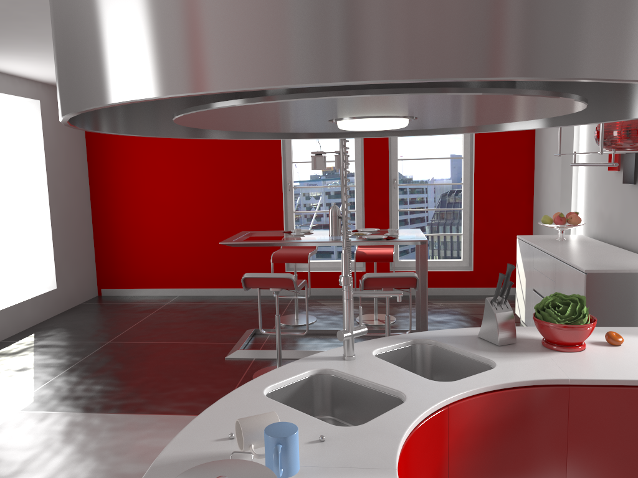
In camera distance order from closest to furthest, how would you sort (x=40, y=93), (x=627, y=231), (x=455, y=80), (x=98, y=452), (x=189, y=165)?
1. (x=455, y=80)
2. (x=98, y=452)
3. (x=627, y=231)
4. (x=40, y=93)
5. (x=189, y=165)

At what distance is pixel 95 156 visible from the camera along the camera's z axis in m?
7.00

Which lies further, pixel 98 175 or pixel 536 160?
pixel 98 175

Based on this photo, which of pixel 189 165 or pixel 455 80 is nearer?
pixel 455 80

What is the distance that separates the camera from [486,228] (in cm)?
661

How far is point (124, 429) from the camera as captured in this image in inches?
137

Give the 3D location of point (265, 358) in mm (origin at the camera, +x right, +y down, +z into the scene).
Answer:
(-455, 1008, 4668)

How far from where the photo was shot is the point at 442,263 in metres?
6.83

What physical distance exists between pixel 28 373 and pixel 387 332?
2.92 metres

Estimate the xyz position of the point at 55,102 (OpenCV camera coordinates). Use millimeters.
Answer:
(-3023, -1567, 6330)

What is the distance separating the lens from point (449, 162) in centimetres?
668

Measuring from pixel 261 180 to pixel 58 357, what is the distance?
3072 millimetres

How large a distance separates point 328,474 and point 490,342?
1.15 m

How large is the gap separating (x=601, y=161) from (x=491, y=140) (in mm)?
1590

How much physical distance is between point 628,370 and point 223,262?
5.58 m

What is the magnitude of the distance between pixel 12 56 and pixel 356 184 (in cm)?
383

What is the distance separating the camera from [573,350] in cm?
209

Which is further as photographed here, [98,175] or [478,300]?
[98,175]

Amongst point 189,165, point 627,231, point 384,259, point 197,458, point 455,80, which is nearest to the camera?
point 455,80

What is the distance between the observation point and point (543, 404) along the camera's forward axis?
1.86m

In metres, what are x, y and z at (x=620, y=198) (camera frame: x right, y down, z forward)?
(2.55, -0.34, 4.66)

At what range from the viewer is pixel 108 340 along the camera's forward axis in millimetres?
5313

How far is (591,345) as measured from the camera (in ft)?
7.10
